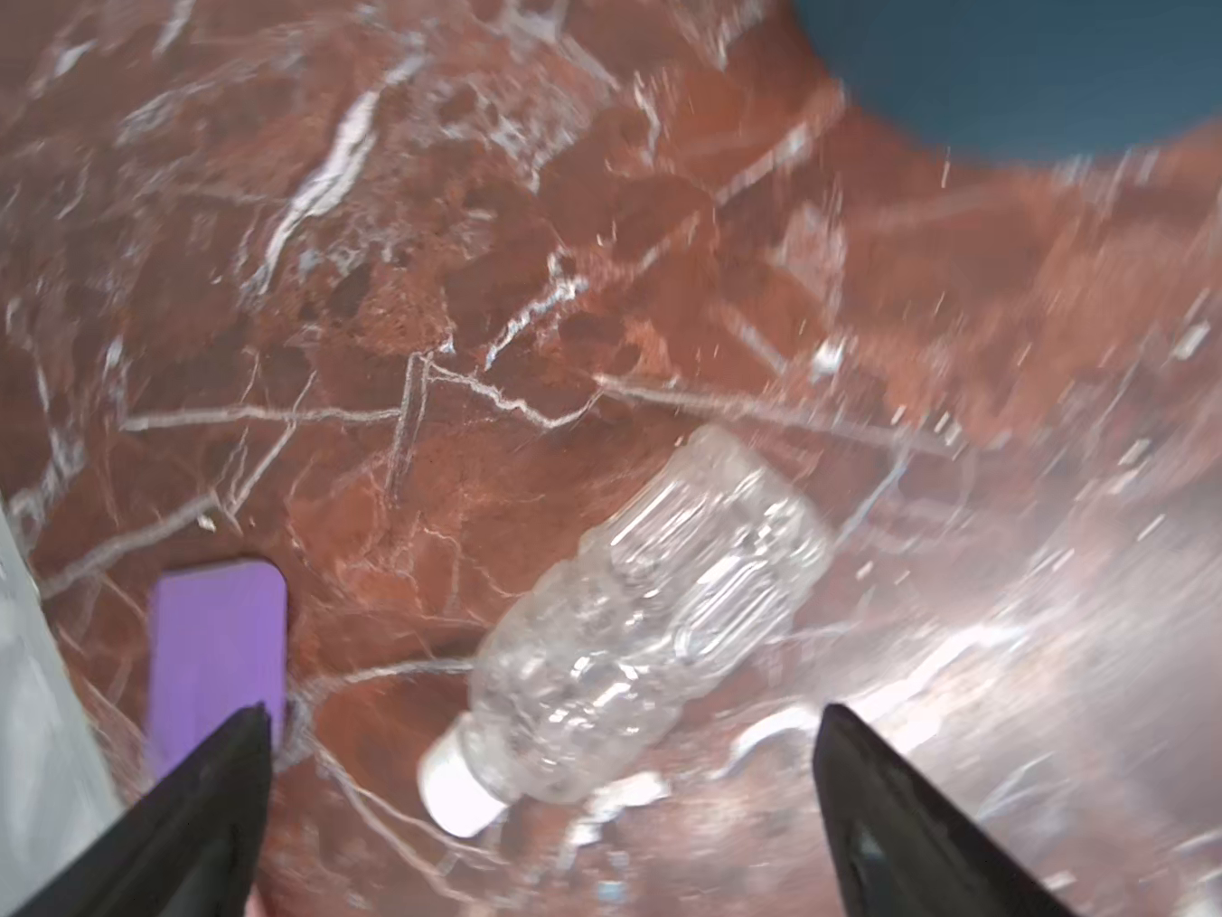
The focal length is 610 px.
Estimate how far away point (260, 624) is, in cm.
26.3
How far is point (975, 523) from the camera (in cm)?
22.7
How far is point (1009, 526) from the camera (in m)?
0.225
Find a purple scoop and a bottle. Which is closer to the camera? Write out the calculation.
Purple scoop: pixel (217, 616), depth ≈ 26.5 cm
Bottle: pixel (693, 574), depth ≈ 18.6 cm
Comparison: 18.6 < 26.5
Answer: bottle
